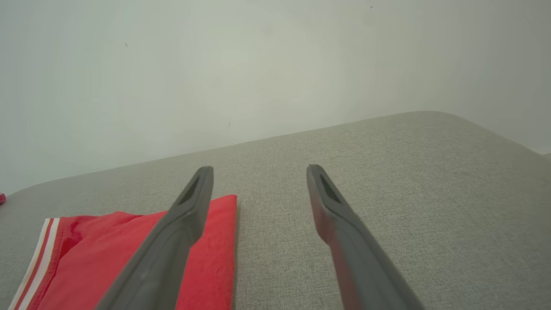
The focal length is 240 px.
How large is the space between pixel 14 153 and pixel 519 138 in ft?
4.906

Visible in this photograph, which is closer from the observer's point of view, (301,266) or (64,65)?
(301,266)

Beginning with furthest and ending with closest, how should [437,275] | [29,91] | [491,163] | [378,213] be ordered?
[29,91], [491,163], [378,213], [437,275]

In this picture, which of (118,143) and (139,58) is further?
(118,143)

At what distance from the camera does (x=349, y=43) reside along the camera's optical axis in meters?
0.565

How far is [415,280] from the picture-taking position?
0.180m

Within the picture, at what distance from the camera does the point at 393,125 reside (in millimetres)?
433

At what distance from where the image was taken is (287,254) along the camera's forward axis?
0.218m

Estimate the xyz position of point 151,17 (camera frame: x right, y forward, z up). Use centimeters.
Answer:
(-28.3, 53.7, 31.4)

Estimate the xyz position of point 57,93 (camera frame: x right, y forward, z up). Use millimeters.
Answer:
(-581, 601, 164)

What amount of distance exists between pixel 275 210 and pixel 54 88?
0.711 metres

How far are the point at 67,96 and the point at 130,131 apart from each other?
18.1cm

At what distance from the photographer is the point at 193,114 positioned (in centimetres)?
62.9

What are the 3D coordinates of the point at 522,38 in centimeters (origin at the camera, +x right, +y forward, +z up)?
(59.1, 55.7, 28.0)

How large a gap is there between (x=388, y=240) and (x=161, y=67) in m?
0.608

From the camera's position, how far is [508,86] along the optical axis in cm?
60.2

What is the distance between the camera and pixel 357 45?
1.859ft

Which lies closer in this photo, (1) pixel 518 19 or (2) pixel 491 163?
(2) pixel 491 163

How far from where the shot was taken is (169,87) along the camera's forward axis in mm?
600

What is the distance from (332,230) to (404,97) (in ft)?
2.109

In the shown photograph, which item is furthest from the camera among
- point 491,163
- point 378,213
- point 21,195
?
point 21,195

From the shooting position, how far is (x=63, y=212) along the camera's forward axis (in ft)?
1.163

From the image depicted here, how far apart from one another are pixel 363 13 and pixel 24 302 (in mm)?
709
